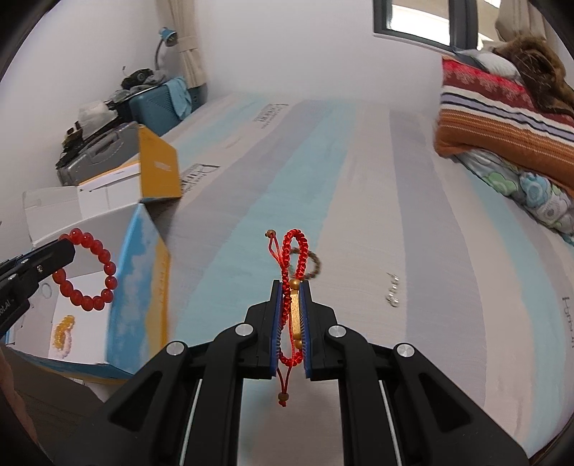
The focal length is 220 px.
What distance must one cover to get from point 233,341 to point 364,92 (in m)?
1.182

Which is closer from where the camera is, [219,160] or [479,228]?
[479,228]

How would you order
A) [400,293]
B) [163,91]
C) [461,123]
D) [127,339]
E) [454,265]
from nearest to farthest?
1. [127,339]
2. [400,293]
3. [454,265]
4. [461,123]
5. [163,91]

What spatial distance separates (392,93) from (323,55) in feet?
1.285

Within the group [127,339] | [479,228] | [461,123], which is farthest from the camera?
[461,123]

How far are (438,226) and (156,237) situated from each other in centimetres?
52.1

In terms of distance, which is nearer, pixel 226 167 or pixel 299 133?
pixel 226 167

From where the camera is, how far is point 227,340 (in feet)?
0.224

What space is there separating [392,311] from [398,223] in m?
0.193

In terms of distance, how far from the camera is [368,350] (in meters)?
0.062

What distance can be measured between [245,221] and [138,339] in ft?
0.914

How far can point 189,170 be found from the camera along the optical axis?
1.888ft

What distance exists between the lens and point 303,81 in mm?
951

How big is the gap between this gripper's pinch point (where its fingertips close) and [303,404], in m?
0.166

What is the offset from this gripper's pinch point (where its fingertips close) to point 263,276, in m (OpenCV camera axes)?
(-0.043, 0.025, 0.187)

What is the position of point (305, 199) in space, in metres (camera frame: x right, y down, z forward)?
(0.027, -0.070, 0.453)

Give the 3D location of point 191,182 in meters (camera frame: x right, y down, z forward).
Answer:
(-0.264, -0.133, 0.524)

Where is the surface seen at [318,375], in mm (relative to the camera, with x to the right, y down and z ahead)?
(8, 47, 62)

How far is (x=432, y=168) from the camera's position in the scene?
1.875 feet

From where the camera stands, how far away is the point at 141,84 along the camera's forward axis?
2.450 ft

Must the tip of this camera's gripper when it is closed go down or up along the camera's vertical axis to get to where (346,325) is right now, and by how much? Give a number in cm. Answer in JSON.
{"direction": "down", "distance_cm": 7.9}

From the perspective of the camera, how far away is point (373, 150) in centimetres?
63.5

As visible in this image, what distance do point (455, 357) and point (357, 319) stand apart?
0.518ft

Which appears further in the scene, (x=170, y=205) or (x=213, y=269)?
(x=170, y=205)

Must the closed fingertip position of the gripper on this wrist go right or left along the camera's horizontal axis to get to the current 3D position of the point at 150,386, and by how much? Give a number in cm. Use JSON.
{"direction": "left", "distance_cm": 4.4}

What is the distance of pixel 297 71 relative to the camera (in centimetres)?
92.0

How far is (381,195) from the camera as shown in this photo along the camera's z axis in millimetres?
464
